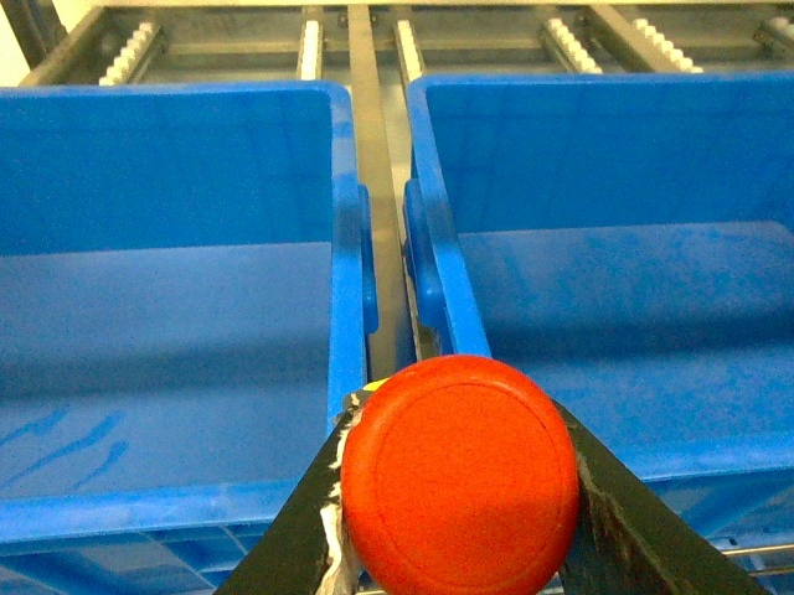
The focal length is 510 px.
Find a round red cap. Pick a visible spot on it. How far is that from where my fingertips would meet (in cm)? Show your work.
Where the fingertips would meet: at (453, 428), depth ≈ 10.0 cm
Round red cap: at (462, 486), depth ≈ 7.0 cm
Ahead = object depth - fingertip depth = 7.0 - 10.0 = -3.0 cm
Right of the fingertips ≈ -0.1 cm
Down from the fingertips ≈ 0.1 cm
Distance = √(ahead² + right² + down²) = √((-3.0)² + (-0.1)² + 0.1²) = 3.0 cm
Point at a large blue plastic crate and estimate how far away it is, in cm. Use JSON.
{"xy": [189, 312], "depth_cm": 43.0}
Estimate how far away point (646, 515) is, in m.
0.066
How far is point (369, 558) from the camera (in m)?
0.069
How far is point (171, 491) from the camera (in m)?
0.173
